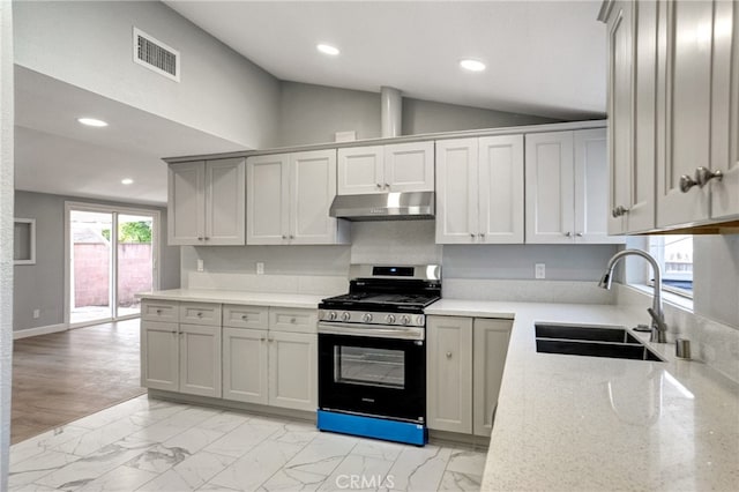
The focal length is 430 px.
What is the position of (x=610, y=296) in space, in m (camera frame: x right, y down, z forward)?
(1.74, 0.36, 3.12)

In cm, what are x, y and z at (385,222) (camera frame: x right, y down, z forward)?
(13, -20, 362)

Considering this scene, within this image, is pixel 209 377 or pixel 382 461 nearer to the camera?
pixel 382 461

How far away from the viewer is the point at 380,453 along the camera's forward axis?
9.17 feet

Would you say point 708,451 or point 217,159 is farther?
point 217,159

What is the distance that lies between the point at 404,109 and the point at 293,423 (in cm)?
267

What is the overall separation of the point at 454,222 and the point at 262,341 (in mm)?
1727

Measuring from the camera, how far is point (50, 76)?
6.86 ft

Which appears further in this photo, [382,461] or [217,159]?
[217,159]

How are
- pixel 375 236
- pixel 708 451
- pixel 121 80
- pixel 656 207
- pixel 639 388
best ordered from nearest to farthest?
pixel 708 451 < pixel 656 207 < pixel 639 388 < pixel 121 80 < pixel 375 236

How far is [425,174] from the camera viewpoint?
10.6 ft

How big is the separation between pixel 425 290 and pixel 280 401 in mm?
1407

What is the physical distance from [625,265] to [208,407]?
3375 mm

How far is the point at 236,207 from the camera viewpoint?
3809 millimetres

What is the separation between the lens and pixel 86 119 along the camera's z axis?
9.08ft

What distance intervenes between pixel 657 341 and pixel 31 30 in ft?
10.1

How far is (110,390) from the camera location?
408cm

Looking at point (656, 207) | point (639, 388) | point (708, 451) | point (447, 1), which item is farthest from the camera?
point (447, 1)

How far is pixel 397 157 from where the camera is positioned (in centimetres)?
331

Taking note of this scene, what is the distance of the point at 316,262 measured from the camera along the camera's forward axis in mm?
3832

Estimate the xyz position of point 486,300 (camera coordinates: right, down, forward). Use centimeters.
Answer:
(91, 43, 335)

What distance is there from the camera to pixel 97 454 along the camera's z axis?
2805 mm

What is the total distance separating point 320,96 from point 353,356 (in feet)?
7.58
